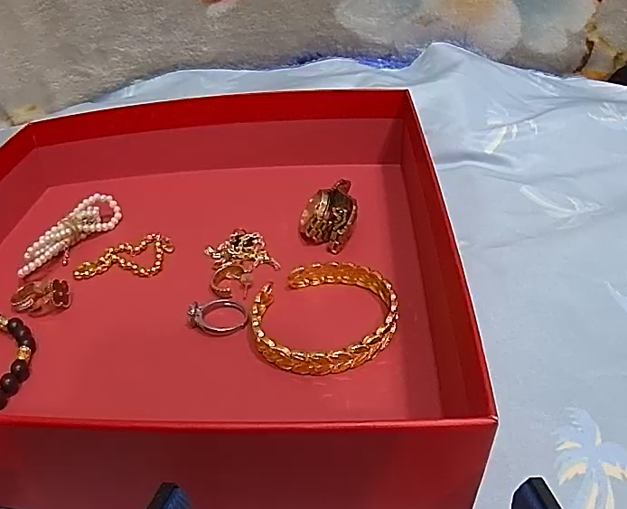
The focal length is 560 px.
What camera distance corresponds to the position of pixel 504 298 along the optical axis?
224 mm

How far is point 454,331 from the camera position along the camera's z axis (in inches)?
6.37

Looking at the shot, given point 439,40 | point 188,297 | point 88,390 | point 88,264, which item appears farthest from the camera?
point 439,40

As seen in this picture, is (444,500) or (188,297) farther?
(188,297)

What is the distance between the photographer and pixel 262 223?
0.938 feet

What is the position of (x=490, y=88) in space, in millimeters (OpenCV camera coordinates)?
(121, -121, 371)

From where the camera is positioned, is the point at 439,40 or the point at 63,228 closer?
the point at 63,228

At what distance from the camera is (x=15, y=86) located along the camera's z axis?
18.75 inches

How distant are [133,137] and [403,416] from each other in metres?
0.243

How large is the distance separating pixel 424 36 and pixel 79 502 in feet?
1.382

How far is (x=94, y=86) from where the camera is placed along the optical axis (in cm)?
48.4

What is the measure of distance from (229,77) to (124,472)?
379 mm

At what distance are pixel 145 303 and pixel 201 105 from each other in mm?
134

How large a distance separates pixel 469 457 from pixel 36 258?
0.754 feet

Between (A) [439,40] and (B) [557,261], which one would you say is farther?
(A) [439,40]

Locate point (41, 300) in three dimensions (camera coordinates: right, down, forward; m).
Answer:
(-0.128, 0.017, 0.241)

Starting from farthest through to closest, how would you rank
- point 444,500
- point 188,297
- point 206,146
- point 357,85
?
point 357,85 → point 206,146 → point 188,297 → point 444,500

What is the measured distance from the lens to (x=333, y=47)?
45.5 centimetres

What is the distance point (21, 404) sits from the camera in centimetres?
19.0

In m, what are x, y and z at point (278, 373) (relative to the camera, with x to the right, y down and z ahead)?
(-0.013, 0.042, 0.197)

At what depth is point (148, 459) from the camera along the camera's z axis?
0.410ft

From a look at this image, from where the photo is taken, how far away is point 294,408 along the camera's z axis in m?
0.183
